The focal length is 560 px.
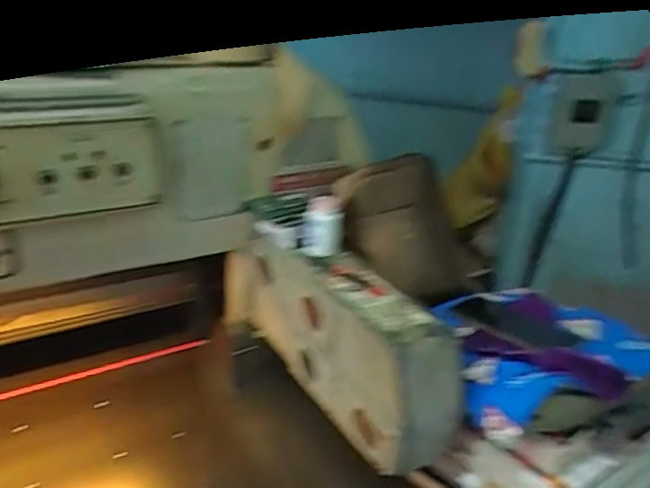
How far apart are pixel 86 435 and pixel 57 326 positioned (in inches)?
7.07

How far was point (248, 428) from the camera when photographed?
2.828 feet

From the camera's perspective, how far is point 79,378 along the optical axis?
37.94 inches

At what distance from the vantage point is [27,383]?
0.943 metres

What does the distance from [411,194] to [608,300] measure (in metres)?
1.153

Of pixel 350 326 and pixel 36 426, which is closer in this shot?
pixel 350 326

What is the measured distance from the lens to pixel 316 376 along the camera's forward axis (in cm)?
75.9

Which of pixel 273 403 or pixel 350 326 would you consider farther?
pixel 273 403

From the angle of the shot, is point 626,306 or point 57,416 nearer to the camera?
point 57,416

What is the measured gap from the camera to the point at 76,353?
0.970m

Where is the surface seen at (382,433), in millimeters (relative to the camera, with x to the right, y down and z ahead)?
(66, 220, 646)

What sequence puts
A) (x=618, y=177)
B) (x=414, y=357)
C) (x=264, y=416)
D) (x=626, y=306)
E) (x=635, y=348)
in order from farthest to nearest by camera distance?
(x=626, y=306) → (x=618, y=177) → (x=264, y=416) → (x=635, y=348) → (x=414, y=357)

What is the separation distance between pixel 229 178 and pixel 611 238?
50.77 inches

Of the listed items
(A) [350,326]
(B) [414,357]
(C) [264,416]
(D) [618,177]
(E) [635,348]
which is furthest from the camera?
(D) [618,177]

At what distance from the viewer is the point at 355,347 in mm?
690

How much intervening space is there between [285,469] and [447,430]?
26.1cm

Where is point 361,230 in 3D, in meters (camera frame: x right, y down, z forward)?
(0.057, -0.022, 0.881)

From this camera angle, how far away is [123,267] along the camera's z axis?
2.643 feet

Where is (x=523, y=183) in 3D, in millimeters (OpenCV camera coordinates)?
(584, -178, 1641)

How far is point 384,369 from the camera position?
0.660 meters

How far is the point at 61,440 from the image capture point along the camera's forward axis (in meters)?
0.883

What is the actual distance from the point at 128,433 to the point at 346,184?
53.8cm

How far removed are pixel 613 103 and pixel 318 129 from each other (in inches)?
38.51
